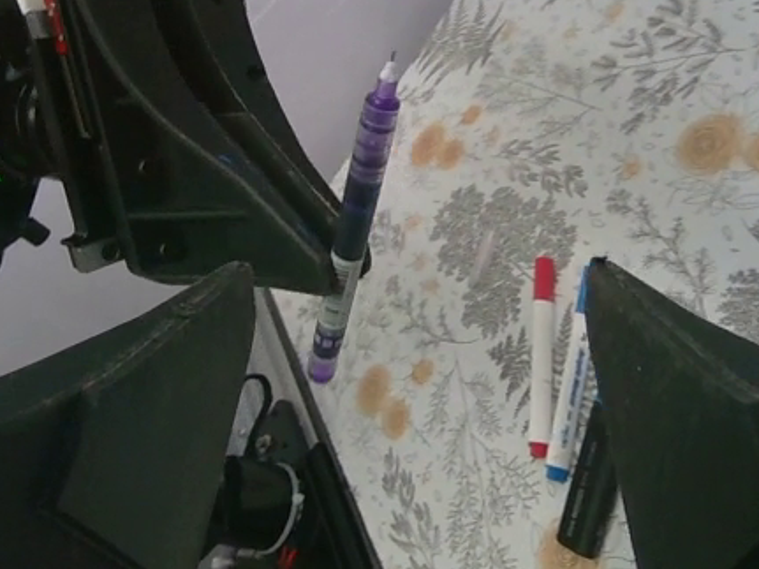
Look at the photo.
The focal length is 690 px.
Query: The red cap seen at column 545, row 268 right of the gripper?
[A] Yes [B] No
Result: [A]
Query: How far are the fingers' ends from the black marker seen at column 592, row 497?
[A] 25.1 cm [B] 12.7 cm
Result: [A]
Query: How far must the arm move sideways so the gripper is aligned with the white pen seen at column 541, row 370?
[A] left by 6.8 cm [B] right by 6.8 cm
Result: [B]
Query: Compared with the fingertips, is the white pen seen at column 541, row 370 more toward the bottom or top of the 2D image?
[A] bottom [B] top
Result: [A]
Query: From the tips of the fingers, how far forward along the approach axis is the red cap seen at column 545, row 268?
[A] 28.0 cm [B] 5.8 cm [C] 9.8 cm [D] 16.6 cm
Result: [D]
